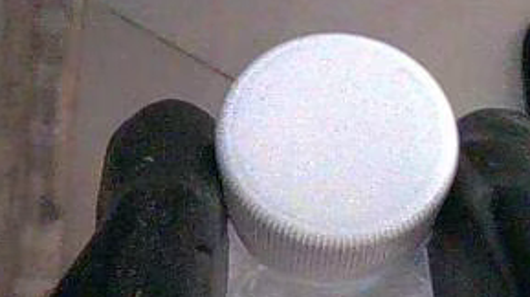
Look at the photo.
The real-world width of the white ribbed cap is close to 1.1 in.
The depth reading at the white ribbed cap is 3.4 in.
